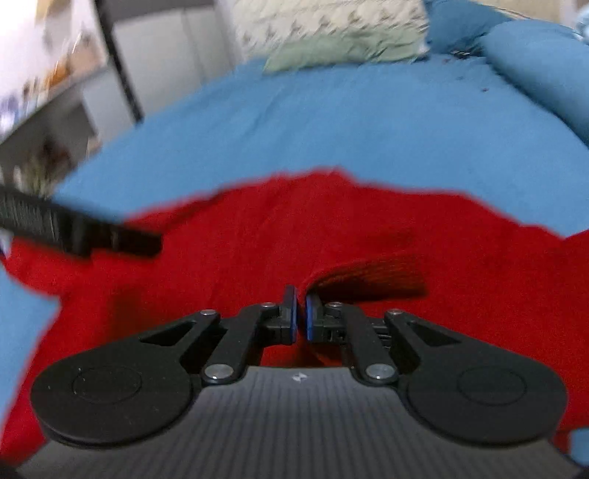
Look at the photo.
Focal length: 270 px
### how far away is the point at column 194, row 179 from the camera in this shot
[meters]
Maybe 0.366 meters.

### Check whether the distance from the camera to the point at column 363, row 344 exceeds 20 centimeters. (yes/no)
No

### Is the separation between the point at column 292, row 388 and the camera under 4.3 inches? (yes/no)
Yes

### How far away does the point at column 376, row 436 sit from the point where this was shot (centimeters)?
Around 4.1 centimeters.

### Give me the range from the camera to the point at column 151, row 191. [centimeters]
The camera is 37.4 centimeters from the point at column 151, row 191.

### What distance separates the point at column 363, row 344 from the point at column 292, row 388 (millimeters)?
I'd say 26 millimeters.

